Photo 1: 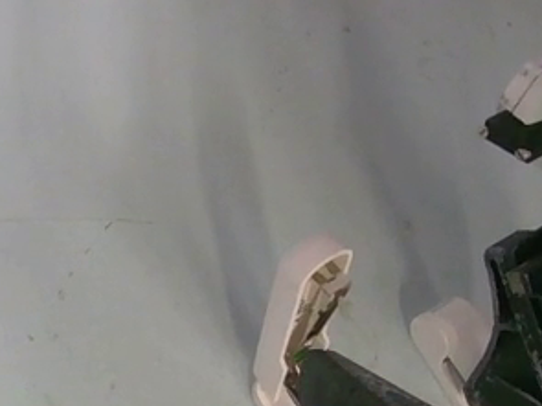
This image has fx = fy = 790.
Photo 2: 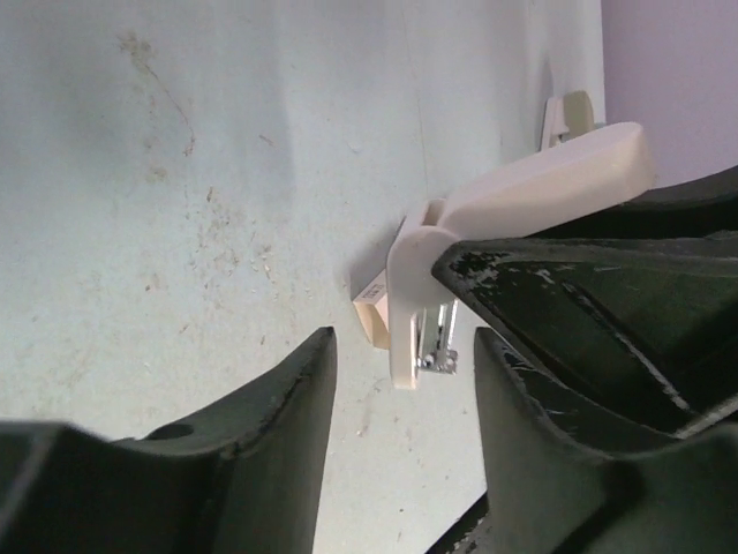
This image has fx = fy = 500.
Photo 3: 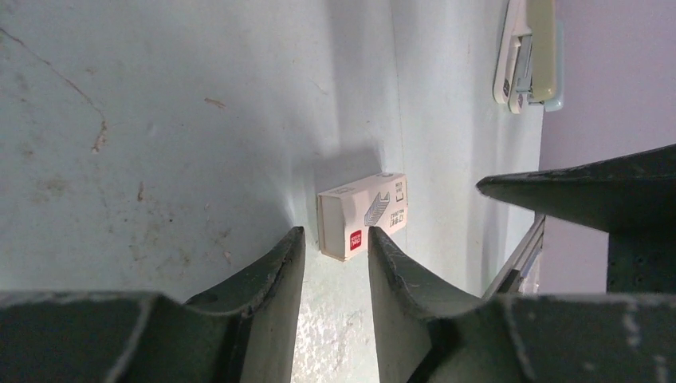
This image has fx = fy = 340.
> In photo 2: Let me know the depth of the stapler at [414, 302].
about 0.153 meters
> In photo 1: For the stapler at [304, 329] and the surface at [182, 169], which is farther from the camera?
the surface at [182, 169]
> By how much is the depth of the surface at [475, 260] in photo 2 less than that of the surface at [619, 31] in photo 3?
0.369 meters
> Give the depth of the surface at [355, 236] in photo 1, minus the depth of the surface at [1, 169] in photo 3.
0.399 meters
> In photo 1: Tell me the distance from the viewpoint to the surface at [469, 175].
about 0.523 meters
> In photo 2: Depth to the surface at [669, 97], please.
about 0.629 meters
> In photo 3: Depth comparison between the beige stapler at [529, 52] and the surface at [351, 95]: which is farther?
the beige stapler at [529, 52]
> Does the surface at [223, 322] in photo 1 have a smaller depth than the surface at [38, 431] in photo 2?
no
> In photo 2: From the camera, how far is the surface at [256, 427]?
about 0.077 meters
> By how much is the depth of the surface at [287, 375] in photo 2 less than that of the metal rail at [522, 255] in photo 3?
0.424 meters
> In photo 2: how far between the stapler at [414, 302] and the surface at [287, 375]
about 0.058 meters
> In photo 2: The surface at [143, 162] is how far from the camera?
about 0.175 meters
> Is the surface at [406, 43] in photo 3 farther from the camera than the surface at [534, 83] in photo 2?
no
